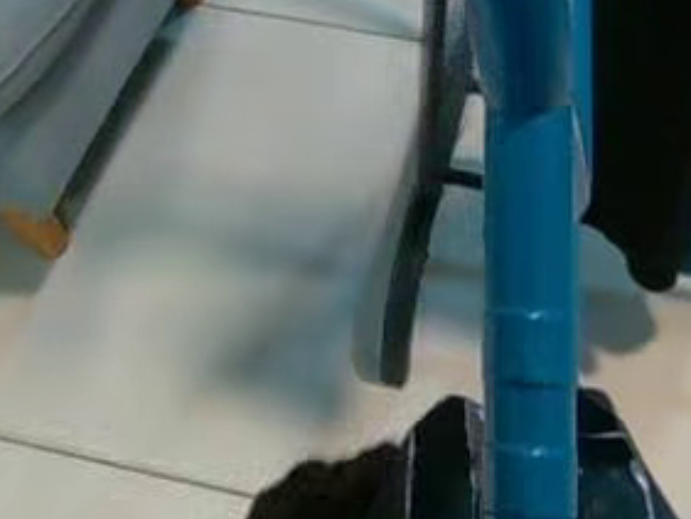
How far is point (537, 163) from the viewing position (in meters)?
0.069

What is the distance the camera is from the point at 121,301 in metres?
1.000

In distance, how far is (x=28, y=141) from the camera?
85.7cm

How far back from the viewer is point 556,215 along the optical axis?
0.230 ft

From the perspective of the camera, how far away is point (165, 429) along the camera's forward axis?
928 mm

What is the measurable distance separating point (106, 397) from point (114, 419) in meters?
0.024

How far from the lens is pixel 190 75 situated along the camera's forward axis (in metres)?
1.158

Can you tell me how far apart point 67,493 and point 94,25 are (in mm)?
409

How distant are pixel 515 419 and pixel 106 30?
0.884 meters

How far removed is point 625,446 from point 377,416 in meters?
0.842

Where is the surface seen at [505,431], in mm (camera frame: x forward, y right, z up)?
(71, 11, -12)

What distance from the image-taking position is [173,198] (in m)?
1.064

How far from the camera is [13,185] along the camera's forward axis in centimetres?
87.1

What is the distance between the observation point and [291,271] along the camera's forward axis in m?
1.007

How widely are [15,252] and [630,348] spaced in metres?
0.608

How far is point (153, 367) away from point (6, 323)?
6.08 inches

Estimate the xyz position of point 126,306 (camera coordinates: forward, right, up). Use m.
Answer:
(0.997, -0.209, -0.047)

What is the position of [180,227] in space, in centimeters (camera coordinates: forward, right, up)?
(104.2, -16.4, 3.1)
